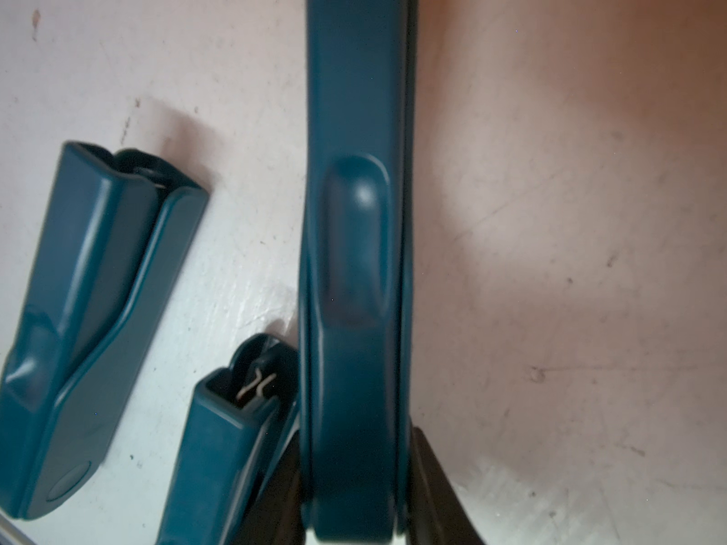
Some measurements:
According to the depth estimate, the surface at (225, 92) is 10.6 cm from the camera.
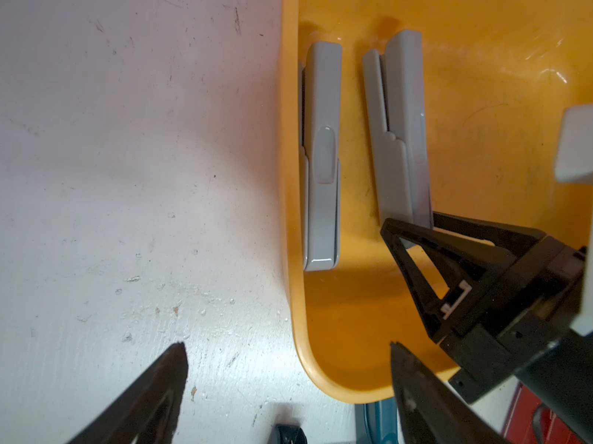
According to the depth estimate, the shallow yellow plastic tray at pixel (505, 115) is 25.9 cm from the camera.
